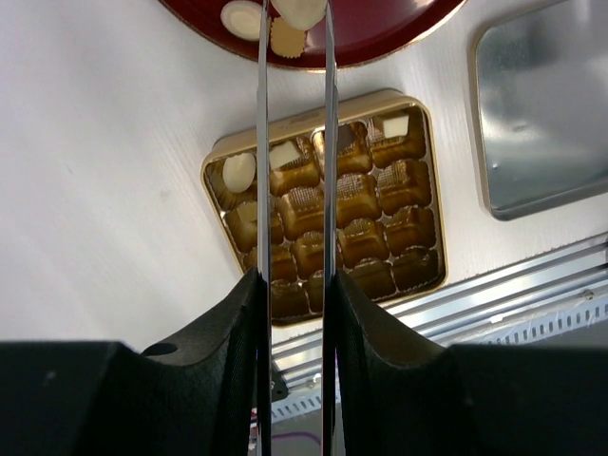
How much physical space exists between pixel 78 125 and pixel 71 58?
0.054 meters

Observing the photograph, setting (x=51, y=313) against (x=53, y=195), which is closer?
(x=53, y=195)

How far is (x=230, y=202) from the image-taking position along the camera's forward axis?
0.314 m

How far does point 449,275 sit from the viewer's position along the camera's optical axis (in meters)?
0.416

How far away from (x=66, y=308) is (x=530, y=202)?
508 millimetres

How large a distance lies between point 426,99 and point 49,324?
1.519 ft

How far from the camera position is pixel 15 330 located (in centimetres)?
42.1

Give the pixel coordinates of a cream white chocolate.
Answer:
(301, 12)

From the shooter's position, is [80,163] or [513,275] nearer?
[80,163]

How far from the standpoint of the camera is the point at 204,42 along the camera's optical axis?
0.294 meters

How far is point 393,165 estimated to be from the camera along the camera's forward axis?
1.026 ft

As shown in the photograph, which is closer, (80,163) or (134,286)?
(80,163)

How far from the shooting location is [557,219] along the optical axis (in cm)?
38.8

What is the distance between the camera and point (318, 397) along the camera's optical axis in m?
0.492

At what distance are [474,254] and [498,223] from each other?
1.60 inches

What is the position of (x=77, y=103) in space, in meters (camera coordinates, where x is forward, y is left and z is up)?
(0.310, 0.191, 0.107)

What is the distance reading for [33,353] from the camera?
33 millimetres

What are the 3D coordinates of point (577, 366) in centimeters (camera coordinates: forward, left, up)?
(3.3, -2.4, -1.2)
